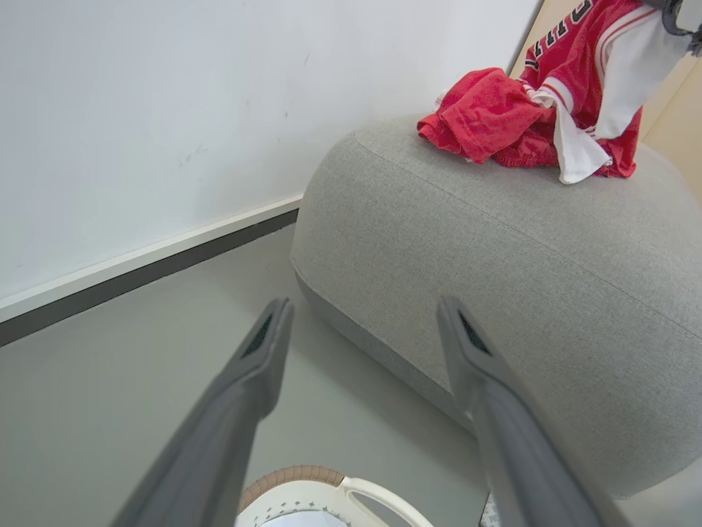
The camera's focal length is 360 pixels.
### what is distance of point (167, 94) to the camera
Maybe 18 in.

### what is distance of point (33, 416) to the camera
Maybe 15 in.

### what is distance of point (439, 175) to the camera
Maybe 16 in.

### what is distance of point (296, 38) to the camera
Maybe 23 in.

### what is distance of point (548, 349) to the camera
Maybe 14 in.

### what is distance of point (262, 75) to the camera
Maybe 22 in.

